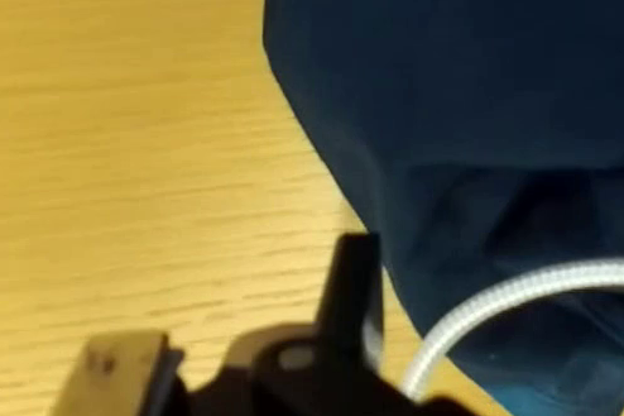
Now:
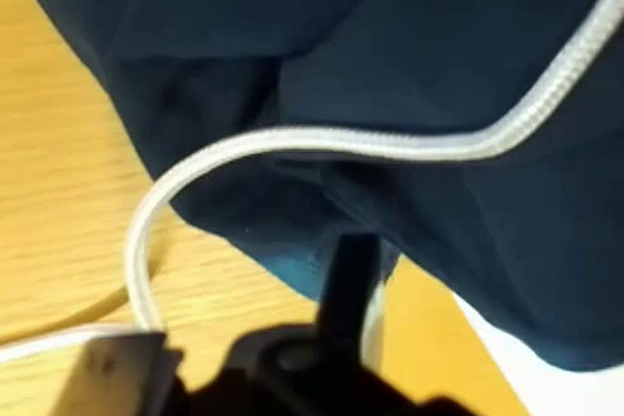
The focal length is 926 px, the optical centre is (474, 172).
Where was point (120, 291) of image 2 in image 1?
hidden
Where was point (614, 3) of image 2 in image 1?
out of view
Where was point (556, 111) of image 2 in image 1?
out of view
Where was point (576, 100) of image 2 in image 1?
out of view
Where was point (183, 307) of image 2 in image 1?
out of view
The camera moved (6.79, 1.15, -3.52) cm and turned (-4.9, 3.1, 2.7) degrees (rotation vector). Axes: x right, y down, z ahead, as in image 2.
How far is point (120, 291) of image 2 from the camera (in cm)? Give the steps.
In image 1: hidden, so can't triangulate
Depth ≈ 34.4 cm
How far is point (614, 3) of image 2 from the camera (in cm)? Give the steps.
In image 1: out of view, so can't triangulate
Depth ≈ 16.7 cm
